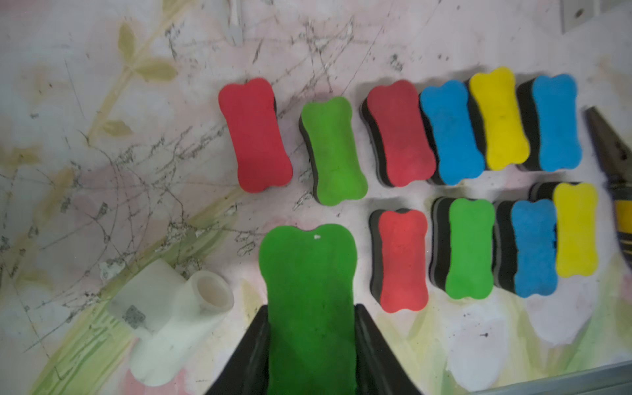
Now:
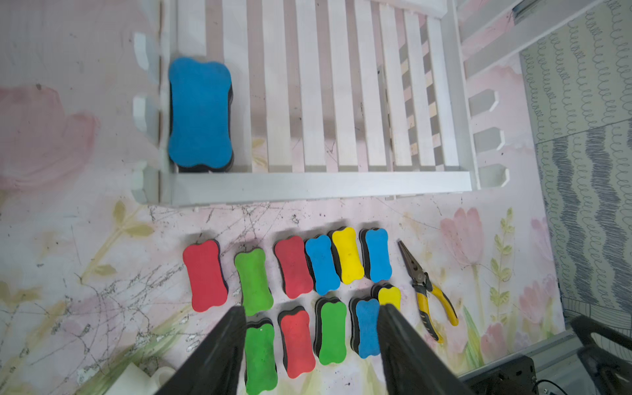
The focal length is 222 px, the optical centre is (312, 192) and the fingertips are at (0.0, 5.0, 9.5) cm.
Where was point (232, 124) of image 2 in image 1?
out of view
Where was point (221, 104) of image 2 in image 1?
out of view
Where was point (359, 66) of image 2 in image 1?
out of view
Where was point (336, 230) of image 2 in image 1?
[477, 74]
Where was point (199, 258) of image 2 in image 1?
[246, 105]
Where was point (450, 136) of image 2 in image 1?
out of view
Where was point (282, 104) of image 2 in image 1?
out of view
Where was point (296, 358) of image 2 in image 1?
[398, 283]
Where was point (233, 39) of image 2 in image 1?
out of view
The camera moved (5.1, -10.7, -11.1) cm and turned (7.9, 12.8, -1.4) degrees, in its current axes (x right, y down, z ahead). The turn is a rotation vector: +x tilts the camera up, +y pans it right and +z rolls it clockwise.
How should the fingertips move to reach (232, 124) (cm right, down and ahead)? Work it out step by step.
Match in image 1: out of view, so can't triangulate
Depth ≈ 17.0 cm
Right of the camera ≈ -6.1 cm
Down from the camera ≈ -4.9 cm
From the fingertips = (right, down, depth) - fingertips = (-6.1, -4.9, 17.0) - (0.0, 5.0, 9.5) = (-6.1, -9.9, 7.5) cm
Would the fingertips close on that exact spot? no
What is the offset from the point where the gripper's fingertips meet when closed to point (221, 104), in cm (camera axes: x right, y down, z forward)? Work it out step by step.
Match in image 1: out of view, so can't triangulate
Depth ≈ 15.2 cm
Right of the camera ≈ -6.2 cm
Down from the camera ≈ -5.7 cm
From the fingertips = (right, down, depth) - fingertips = (-6.2, -5.7, 15.2) - (0.0, 5.0, 9.5) = (-6.2, -10.7, 5.7) cm
Would the fingertips close on that exact spot? no
